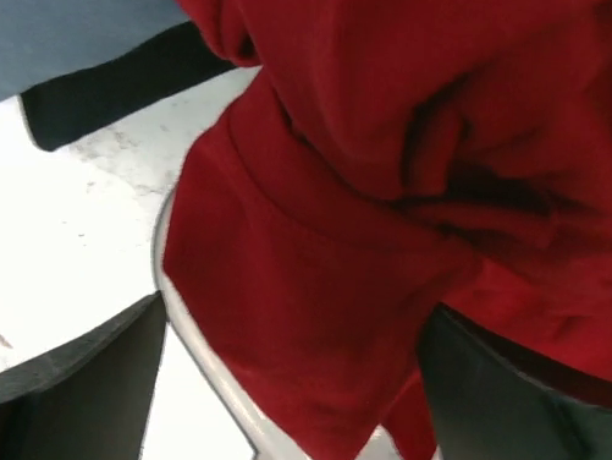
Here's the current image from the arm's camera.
pixel of the worktop: (16, 239)
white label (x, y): White label not visible
